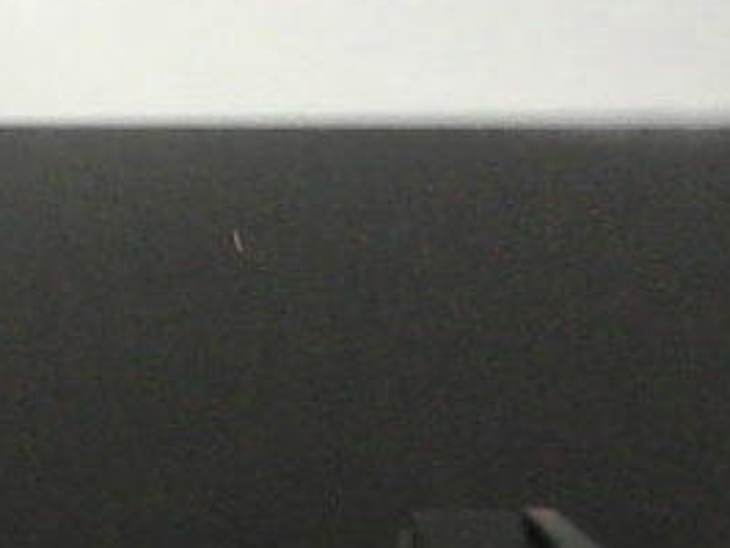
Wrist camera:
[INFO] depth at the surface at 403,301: 26 inches
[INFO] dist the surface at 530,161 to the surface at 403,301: 6 inches
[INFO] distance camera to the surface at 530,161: 30 inches
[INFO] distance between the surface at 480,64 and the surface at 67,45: 9 inches
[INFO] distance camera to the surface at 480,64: 31 inches
